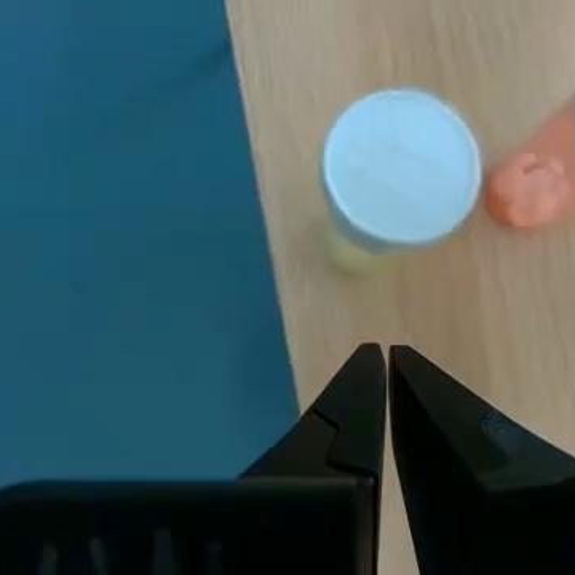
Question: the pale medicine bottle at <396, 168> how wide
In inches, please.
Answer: 1.1 inches

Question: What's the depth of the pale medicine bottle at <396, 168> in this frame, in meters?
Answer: 0.087 meters

